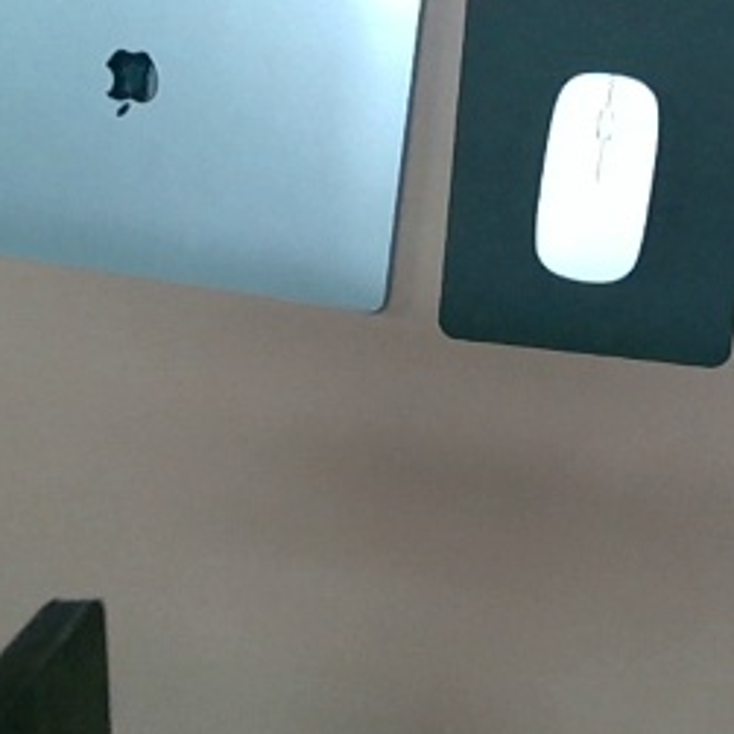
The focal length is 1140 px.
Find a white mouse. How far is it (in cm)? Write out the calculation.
Position in the image: (606, 124)
Endpoints: (583, 282), (611, 73)
Span in the image = √((611 − 583)² + (282 − 73)²) = 211 px
Physical span ≈ 11.5 cm
Depth = focal length × physical span ÷ span in the image = 1140 × 11.5 ÷ 211 = 62.1 cm
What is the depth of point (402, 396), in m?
0.647
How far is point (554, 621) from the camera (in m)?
0.660
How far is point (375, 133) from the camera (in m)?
0.613
